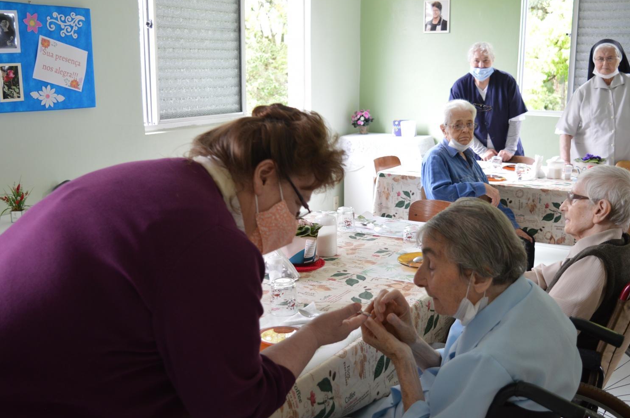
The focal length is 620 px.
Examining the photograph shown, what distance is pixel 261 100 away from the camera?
20.2ft

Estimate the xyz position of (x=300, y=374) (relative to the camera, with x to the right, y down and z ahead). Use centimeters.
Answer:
(-3, 38, 144)

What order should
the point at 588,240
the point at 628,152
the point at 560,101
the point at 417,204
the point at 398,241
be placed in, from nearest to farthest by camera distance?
the point at 588,240, the point at 398,241, the point at 417,204, the point at 628,152, the point at 560,101

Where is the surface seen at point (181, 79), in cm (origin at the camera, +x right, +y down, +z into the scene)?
(-99, -97, 463)

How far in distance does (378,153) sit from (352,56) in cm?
116

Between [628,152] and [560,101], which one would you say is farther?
[560,101]

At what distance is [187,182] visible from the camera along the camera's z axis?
1.06 meters

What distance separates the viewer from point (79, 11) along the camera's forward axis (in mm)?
3627

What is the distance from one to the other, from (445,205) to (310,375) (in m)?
1.96

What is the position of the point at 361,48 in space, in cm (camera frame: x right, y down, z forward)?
(50, -174, 672)

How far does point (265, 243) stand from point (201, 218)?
0.94ft

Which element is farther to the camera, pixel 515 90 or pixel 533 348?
pixel 515 90

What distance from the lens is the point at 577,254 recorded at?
2.09m

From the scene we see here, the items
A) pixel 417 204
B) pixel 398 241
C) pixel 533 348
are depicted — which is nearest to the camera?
pixel 533 348

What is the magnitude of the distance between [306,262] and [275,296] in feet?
1.63

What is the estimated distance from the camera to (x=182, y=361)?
967mm

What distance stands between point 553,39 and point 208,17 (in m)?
3.22

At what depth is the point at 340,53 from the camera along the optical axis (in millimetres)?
6381

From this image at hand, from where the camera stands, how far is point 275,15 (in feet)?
19.8

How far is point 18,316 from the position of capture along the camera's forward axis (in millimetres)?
942

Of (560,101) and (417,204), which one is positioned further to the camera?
(560,101)

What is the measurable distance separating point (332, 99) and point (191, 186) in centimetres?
540

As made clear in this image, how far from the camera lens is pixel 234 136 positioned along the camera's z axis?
3.85 feet
